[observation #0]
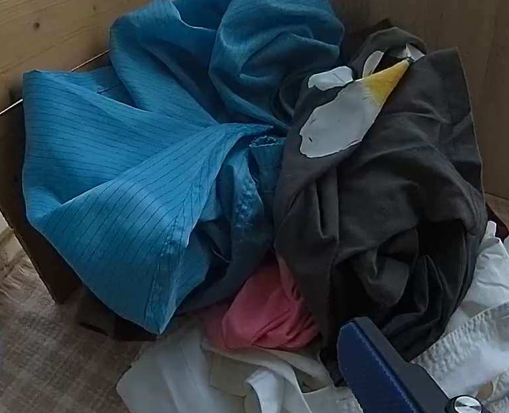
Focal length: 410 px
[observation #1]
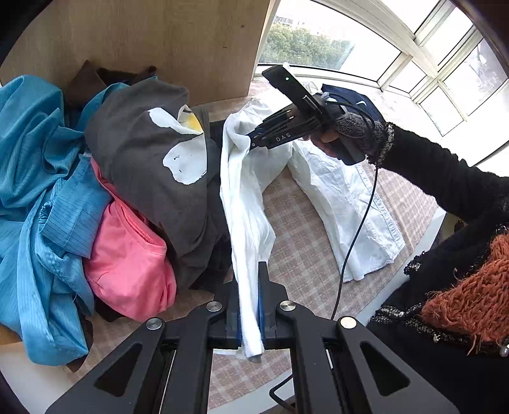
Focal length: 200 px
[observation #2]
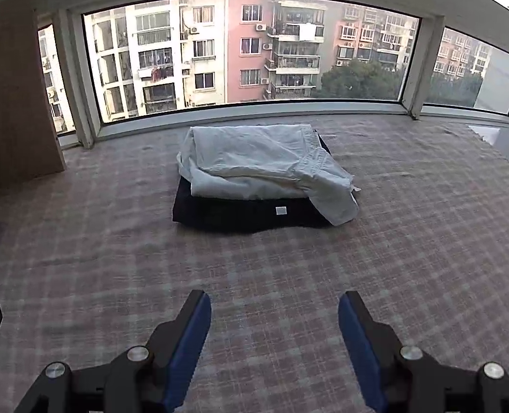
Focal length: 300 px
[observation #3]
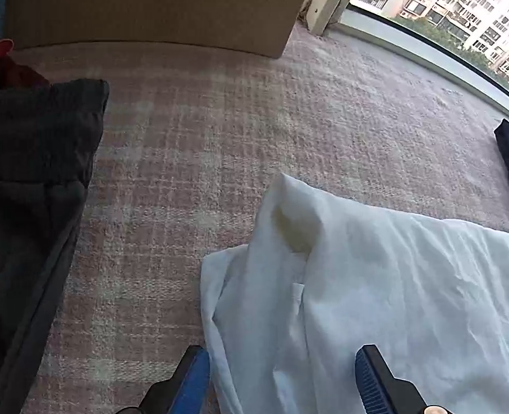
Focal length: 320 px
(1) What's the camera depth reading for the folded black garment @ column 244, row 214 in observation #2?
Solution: Approximately 44.7 centimetres
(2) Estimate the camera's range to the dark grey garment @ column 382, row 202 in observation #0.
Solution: Approximately 24.8 centimetres
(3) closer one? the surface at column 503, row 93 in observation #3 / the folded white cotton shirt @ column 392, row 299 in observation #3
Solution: The folded white cotton shirt @ column 392, row 299 in observation #3
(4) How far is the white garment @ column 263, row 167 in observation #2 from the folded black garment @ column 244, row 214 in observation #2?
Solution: Approximately 8.1 centimetres
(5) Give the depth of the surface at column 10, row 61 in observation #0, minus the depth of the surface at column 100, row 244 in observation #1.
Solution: 6.4 centimetres
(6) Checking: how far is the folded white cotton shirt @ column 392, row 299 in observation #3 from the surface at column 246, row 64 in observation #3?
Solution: Approximately 20.7 centimetres
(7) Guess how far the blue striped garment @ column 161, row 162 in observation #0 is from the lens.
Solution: Approximately 26.2 centimetres
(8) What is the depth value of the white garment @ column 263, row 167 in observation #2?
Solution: Approximately 46.9 centimetres
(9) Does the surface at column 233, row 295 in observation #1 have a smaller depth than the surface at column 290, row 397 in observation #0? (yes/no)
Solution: Yes
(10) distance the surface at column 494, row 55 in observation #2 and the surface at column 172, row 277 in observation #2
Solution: Approximately 122.4 centimetres
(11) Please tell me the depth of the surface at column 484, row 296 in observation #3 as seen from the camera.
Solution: Approximately 14.5 centimetres
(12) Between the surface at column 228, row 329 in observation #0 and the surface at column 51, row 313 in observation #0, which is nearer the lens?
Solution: The surface at column 228, row 329 in observation #0
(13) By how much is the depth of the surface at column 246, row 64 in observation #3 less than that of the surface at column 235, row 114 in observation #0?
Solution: 12.8 centimetres
